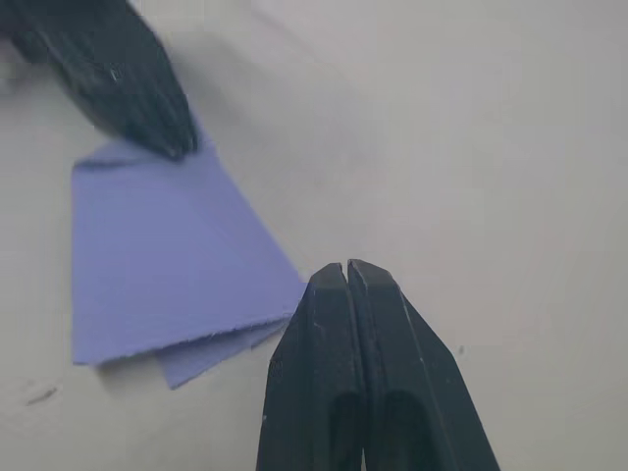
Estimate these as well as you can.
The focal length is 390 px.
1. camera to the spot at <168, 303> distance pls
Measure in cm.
11.1 cm
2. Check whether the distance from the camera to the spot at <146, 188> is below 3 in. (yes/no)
no
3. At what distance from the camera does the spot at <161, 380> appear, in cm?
10.3 cm
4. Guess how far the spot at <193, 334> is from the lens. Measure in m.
0.107 m
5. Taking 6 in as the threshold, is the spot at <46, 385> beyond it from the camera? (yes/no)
no
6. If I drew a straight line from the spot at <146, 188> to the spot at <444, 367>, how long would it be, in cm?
12.0 cm
